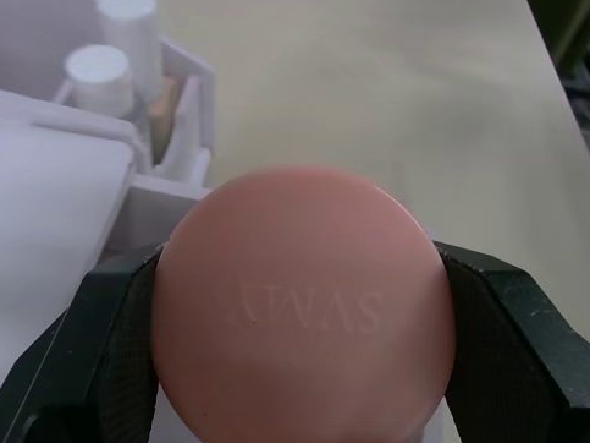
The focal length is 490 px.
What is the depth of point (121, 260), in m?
0.082
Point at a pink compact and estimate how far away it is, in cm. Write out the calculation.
Position in the image: (303, 313)
Edge pixels: (153, 325), (453, 325)
Size in the image = 453 - 153 = 300 px
True size ≈ 4.9 cm
Depth = focal length * true size / size in the image = 490 * 4.9 / 300 = 8.0 cm
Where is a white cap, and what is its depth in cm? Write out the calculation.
Position in the image: (97, 69)
Edge pixels: (73, 89), (131, 75)
Size in the image = sqrt((131 - 73)^2 + (89 - 75)^2) = 60 px
True size ≈ 2.2 cm
Depth = focal length * true size / size in the image = 490 * 2.2 / 60 = 18.0 cm
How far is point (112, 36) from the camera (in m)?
0.203
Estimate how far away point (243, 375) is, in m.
0.074
